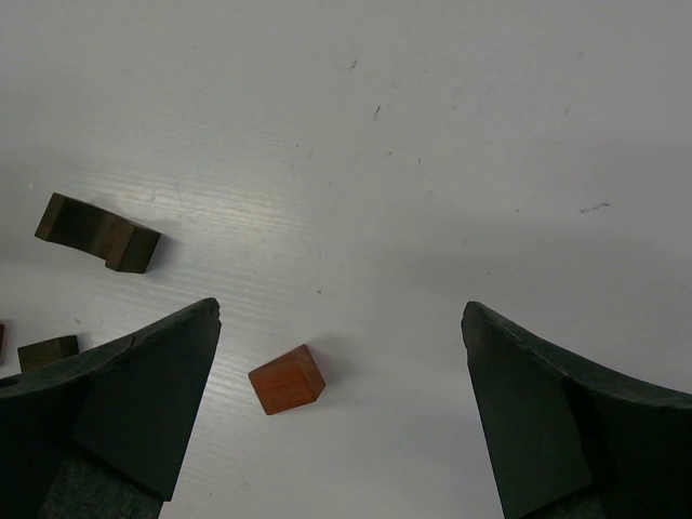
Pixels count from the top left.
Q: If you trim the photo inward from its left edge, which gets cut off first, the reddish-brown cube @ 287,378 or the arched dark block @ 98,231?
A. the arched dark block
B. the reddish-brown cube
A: A.
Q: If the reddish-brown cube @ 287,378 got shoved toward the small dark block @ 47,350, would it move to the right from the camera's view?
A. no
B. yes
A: A.
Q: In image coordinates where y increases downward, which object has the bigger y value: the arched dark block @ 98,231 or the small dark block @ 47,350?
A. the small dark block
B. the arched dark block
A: A.
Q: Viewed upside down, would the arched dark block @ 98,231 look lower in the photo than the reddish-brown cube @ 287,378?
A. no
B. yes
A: B.
